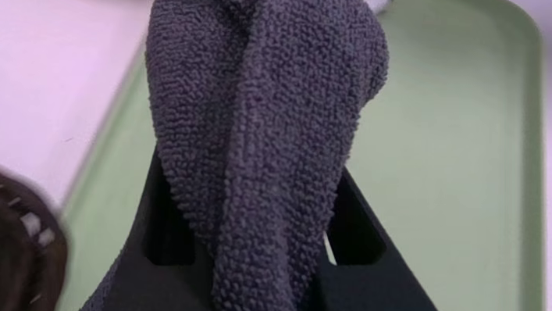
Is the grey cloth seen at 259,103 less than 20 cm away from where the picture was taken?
yep
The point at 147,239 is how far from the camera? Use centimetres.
8.6 cm
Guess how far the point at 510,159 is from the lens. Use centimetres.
36.1 cm
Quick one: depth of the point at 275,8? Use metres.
0.087 m
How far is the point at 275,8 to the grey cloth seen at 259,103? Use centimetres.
1.8 cm
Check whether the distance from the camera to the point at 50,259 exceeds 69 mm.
yep
